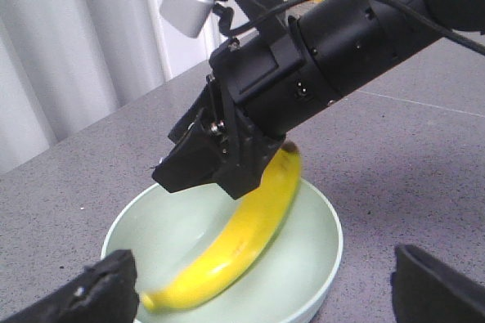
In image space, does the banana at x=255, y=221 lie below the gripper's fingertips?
no
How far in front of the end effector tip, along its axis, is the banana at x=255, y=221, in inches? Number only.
9.1
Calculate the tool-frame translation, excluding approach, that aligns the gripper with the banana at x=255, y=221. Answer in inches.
0.1 to the left and 3.6 down
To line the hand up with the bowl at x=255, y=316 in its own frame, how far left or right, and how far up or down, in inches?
0.1 to the left and 6.7 down
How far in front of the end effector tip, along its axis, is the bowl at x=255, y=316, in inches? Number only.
7.9
